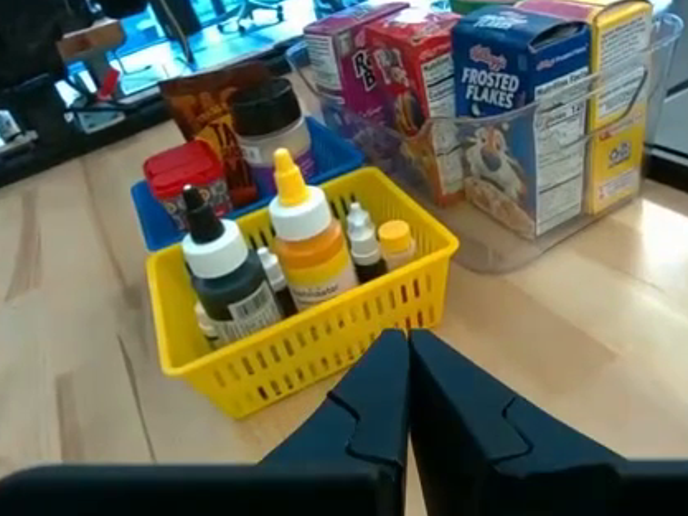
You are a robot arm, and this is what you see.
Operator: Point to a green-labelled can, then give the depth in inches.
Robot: Not visible
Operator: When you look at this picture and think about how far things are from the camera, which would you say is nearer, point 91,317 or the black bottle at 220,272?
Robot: black bottle at 220,272
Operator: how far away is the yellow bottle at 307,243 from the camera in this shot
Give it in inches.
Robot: 9.8
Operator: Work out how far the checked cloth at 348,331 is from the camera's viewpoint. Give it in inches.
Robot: No checked cloth visible
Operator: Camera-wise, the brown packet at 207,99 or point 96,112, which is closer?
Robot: brown packet at 207,99
